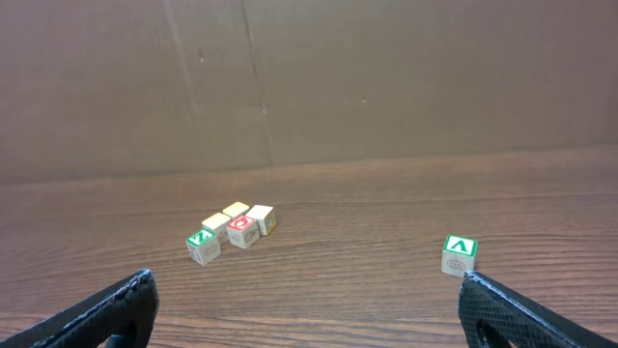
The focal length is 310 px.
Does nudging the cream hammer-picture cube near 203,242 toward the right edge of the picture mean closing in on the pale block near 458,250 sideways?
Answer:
yes
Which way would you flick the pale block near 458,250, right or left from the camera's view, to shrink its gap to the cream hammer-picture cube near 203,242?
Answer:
left
